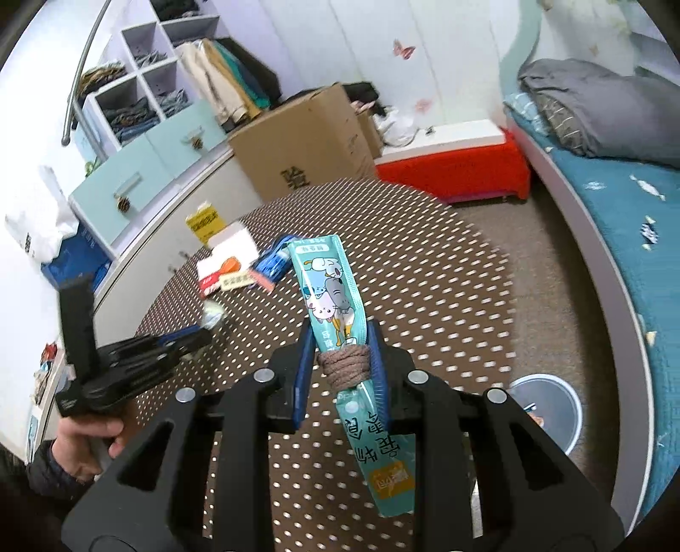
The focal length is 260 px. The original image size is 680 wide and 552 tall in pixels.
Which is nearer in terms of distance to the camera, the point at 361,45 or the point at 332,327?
the point at 332,327

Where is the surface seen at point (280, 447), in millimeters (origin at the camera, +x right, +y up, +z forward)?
(-46, -140, 158)

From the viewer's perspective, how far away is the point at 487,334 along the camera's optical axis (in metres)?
0.16

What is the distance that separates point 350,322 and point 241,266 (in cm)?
27.2

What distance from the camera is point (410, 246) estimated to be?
10.17 inches

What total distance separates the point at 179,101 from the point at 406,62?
1.17 metres

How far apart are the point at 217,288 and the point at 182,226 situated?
23.89 inches

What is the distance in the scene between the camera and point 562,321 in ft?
2.25

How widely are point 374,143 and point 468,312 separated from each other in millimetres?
1220

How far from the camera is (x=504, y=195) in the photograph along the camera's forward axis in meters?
1.16

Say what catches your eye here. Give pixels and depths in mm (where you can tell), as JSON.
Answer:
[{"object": "cardboard box", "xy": [297, 149], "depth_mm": 909}, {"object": "white bin", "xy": [548, 407]}, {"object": "bed", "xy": [616, 220]}, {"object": "red bench", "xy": [455, 169], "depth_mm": 1143}, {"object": "teal cartoon-printed wrapper", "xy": [329, 288], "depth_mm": 124}]

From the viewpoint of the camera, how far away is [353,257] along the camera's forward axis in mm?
280

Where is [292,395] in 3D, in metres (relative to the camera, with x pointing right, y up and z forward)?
(-0.015, -0.041, 0.073)

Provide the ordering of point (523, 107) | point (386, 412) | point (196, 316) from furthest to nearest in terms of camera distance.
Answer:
point (523, 107)
point (196, 316)
point (386, 412)

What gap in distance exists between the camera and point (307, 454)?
0.15 metres

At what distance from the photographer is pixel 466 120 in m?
1.24

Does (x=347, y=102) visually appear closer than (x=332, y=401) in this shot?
No

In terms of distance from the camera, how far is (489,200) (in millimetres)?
1275
